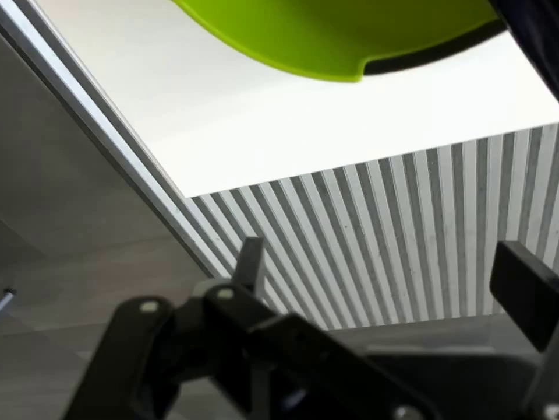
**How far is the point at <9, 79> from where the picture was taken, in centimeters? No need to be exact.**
approximately 119 cm

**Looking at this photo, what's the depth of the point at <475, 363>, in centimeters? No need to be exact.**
approximately 9 cm

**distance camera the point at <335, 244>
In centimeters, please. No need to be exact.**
approximately 43 cm

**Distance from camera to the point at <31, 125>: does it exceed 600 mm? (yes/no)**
yes

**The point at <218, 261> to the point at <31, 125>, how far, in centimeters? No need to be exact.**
approximately 111 cm

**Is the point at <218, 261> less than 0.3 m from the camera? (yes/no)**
no

